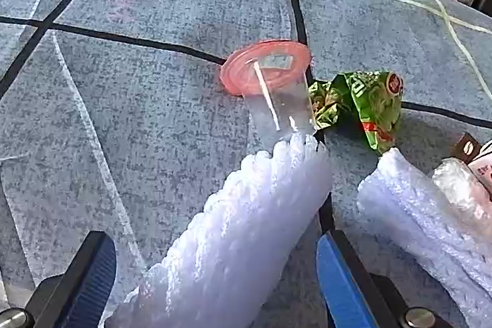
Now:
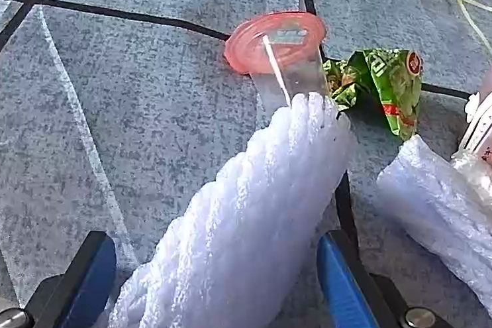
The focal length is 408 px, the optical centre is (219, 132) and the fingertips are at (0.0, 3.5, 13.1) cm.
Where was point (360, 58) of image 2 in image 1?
[342, 80]
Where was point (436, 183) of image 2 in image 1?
[411, 190]
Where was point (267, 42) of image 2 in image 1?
[258, 67]
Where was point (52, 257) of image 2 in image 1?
[68, 253]
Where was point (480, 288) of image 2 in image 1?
[451, 285]
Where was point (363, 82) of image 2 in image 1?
[345, 102]
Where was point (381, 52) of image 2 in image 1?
[362, 74]
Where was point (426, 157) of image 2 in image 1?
[402, 167]
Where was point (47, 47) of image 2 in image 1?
[60, 69]
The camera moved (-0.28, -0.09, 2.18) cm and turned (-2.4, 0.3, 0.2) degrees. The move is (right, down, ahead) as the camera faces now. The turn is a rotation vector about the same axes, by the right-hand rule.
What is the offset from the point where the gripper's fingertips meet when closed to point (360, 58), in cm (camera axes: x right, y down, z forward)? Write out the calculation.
In image 1: (342, 80)
Lens distortion: too large to triangulate
Depth by eye ≈ 17.1 cm
Right of the camera ≈ 6.2 cm
Down from the camera ≈ -3.2 cm
From the fingertips = (right, down, depth) - fingertips = (6.2, -3.2, 17.1) - (0.0, 3.5, 13.1) = (6.2, -6.7, 4.0) cm
Between the fingers? no
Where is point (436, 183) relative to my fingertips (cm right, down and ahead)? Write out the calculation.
In image 1: (411, 190)
Lens distortion: too large to triangulate
Depth by eye ≈ 13.6 cm
Right of the camera ≈ 8.1 cm
Down from the camera ≈ 1.9 cm
From the fingertips = (right, down, depth) - fingertips = (8.1, 1.9, 13.6) - (0.0, 3.5, 13.1) = (8.1, -1.6, 0.5) cm
Between the fingers? no
